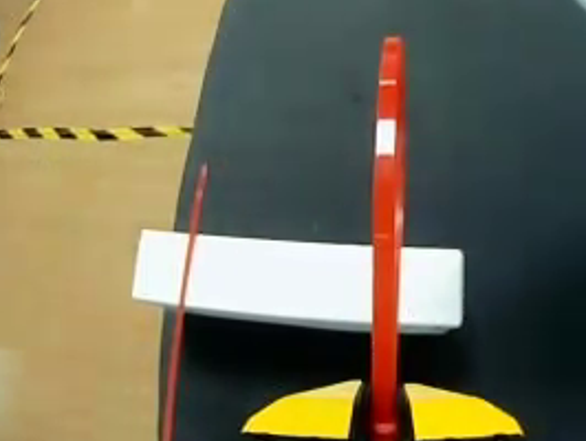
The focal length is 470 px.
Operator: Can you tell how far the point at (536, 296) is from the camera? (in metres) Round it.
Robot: Approximately 0.44 meters
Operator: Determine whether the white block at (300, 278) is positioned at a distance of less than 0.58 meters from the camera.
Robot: Yes
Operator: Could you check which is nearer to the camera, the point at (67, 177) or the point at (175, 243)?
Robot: The point at (175, 243)
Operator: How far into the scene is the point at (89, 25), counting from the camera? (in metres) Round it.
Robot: Approximately 1.74 meters
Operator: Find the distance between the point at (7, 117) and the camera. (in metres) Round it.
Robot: Approximately 1.67 meters
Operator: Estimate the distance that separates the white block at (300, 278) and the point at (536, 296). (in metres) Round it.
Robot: Approximately 0.26 meters
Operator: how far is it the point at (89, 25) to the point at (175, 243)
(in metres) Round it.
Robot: Approximately 1.76 meters
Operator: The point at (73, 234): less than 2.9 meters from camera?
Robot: Yes
